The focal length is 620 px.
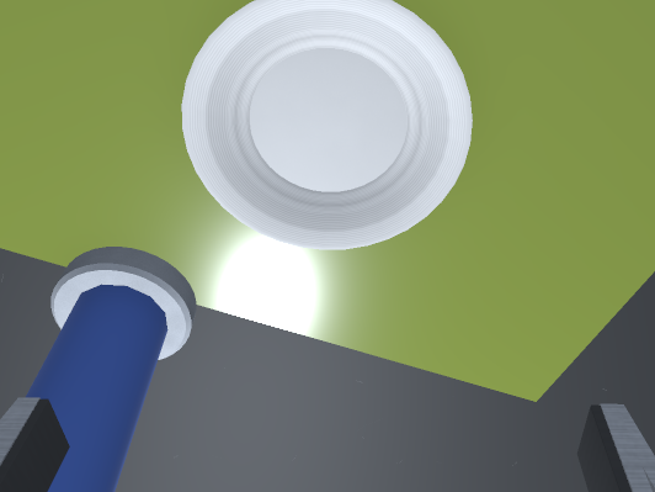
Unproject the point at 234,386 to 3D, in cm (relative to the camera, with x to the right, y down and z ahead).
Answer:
(-7.1, 10.8, 48.2)

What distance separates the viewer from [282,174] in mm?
361

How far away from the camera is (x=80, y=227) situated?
0.395 metres

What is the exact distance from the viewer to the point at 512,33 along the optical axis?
12.23 inches

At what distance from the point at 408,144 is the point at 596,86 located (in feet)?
0.346

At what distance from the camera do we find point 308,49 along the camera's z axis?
31.6cm

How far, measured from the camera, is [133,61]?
328 millimetres

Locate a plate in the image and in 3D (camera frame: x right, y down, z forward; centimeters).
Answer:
(326,117), at (0.0, -7.0, 33.9)

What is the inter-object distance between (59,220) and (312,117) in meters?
0.174

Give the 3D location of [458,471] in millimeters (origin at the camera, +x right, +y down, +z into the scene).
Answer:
(116, 199, 544)

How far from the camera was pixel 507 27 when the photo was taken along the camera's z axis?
309 mm

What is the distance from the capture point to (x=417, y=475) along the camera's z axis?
1.799 ft

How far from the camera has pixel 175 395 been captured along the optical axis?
490 millimetres
